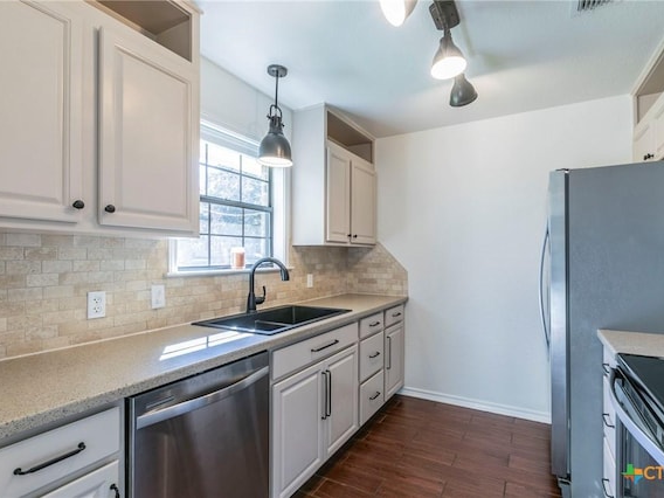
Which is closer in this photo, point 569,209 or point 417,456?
point 569,209

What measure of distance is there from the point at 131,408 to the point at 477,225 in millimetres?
2703

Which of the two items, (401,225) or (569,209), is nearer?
(569,209)

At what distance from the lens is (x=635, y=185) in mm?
1648

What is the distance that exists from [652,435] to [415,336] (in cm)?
222

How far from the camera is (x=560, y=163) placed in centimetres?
260

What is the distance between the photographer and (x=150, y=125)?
1.43m

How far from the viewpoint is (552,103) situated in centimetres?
256

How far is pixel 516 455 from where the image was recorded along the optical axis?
2196 millimetres

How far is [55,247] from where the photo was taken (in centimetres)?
142

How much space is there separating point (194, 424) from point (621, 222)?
215 cm

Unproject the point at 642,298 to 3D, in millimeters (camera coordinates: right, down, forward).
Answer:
(1545, 247, 1631)

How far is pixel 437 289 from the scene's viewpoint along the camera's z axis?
10.1ft

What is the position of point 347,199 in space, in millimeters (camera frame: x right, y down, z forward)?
(138, -421, 2903)

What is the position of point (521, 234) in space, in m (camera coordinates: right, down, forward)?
(1.55, -0.12, 2.72)

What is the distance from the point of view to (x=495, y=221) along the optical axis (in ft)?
9.28

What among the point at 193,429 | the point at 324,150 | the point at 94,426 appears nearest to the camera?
the point at 94,426

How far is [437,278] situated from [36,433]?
2768mm

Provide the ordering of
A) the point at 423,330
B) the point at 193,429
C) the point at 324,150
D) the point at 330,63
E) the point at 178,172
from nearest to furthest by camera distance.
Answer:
the point at 193,429
the point at 178,172
the point at 330,63
the point at 324,150
the point at 423,330

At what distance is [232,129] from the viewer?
2239 millimetres

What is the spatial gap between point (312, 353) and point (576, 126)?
258cm

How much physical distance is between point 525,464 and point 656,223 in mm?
1601

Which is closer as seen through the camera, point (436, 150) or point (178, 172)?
point (178, 172)
